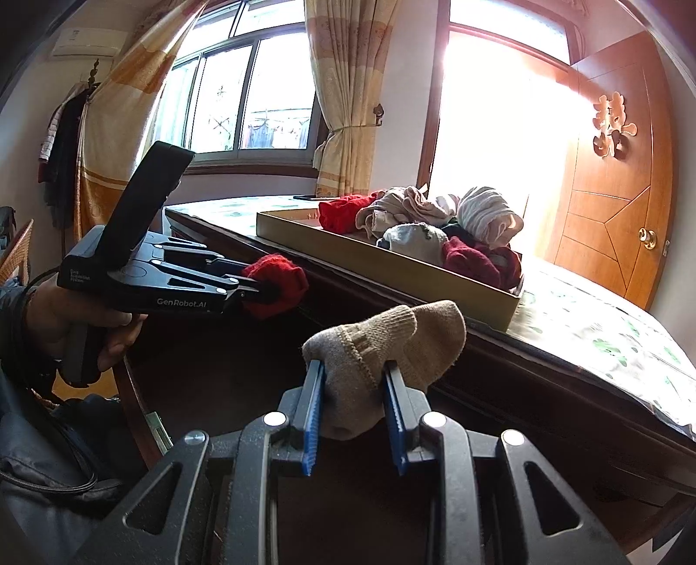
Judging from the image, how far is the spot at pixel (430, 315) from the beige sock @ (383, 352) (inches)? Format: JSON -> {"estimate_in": 1.2}
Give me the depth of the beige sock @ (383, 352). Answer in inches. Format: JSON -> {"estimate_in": 4.4}
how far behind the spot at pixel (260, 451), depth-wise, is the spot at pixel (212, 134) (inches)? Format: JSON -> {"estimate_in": 55.2}
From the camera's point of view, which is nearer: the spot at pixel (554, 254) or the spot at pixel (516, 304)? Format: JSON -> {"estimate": "spot at pixel (516, 304)"}
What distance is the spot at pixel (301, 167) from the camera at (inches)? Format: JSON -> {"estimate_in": 50.5}
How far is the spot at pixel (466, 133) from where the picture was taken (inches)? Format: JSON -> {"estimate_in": 46.2}
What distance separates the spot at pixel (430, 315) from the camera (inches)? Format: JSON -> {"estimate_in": 4.9}
